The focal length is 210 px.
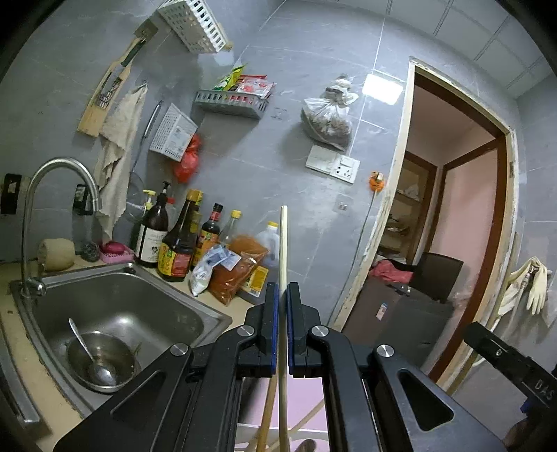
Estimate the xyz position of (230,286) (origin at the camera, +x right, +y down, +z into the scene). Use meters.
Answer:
(-0.134, 0.143, 0.567)

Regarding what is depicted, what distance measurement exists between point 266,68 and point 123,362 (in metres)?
1.094

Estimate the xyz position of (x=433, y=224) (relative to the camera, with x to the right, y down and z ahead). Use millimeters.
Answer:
(1415, -94, 1593)

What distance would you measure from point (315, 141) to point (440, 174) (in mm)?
1785

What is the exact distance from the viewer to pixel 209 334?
15.28 inches

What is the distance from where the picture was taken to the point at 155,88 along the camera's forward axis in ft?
1.440

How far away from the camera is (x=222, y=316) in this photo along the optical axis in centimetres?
47.8

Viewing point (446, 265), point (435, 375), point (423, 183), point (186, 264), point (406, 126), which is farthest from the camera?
point (423, 183)

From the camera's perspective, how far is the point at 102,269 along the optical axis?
15.96 inches

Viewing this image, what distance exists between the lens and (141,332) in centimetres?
44.5

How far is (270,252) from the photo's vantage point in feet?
2.044

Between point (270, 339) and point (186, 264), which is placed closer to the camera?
point (270, 339)

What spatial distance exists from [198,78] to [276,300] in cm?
82.1

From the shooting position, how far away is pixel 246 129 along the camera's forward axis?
71.3cm

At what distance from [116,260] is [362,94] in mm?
1003

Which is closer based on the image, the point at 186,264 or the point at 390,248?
the point at 186,264

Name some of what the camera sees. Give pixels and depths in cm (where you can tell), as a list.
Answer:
- thin pale chopstick [283, 243]
- steel sink [146, 303]: 47.4 cm
- faucet [28, 220]
- doorway [453, 243]: 121.5 cm

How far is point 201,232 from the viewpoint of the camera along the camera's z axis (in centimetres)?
67.5
